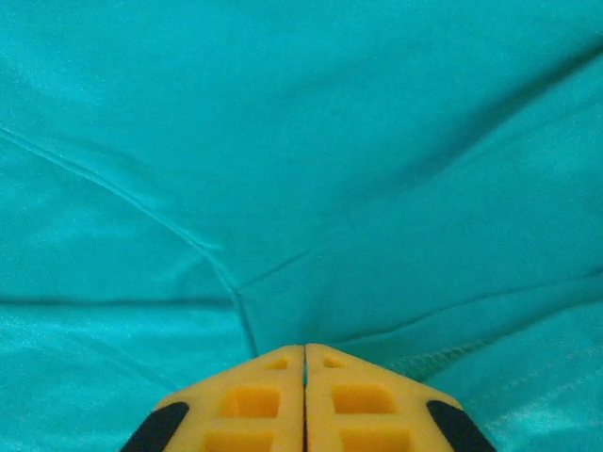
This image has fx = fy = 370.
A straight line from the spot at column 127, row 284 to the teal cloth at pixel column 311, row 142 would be 0.088 m long.
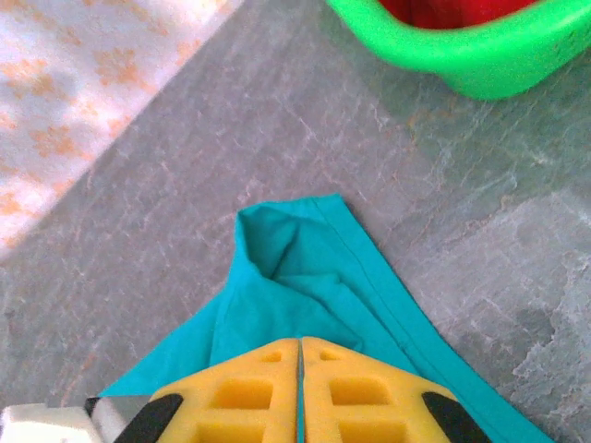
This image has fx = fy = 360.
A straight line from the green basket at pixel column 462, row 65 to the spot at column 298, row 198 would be 0.160 m long.
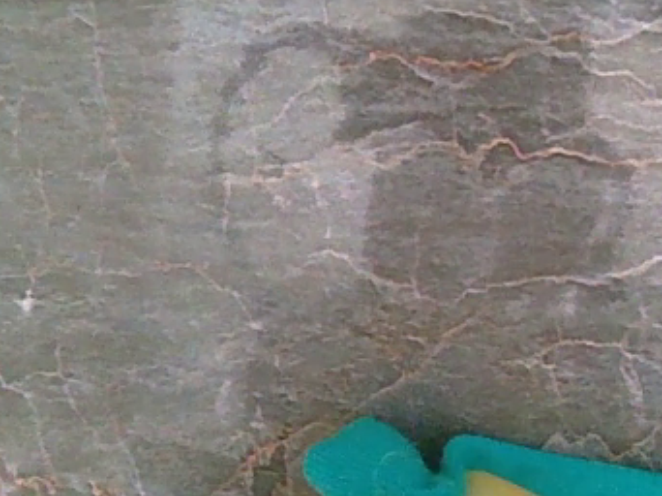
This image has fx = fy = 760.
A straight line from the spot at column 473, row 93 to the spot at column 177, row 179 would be 0.036 m long.
